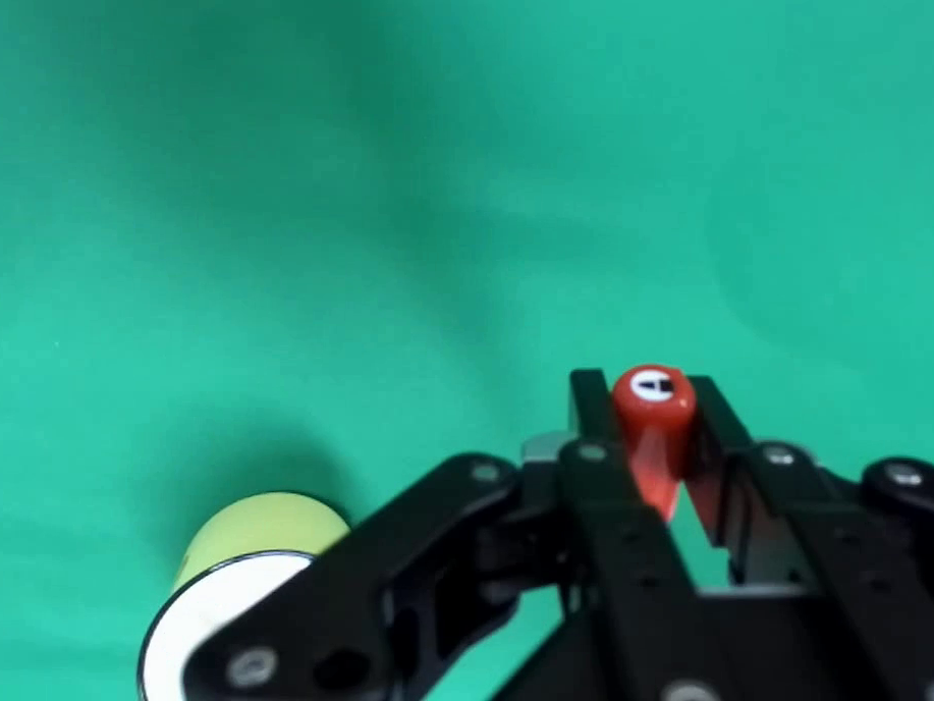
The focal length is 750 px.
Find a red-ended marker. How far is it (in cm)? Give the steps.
Location: (655, 401)
Endpoints: (646, 364), (678, 495)
Span in pixels = √((678 − 646)² + (495 − 364)²) = 135 px
Actual span ≈ 2.9 cm
Depth = focal length × actual span ÷ span in pixels = 750 × 2.9 ÷ 135 = 16.1 cm
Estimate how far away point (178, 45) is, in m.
0.331
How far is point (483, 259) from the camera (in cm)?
38.6
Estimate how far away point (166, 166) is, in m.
0.337
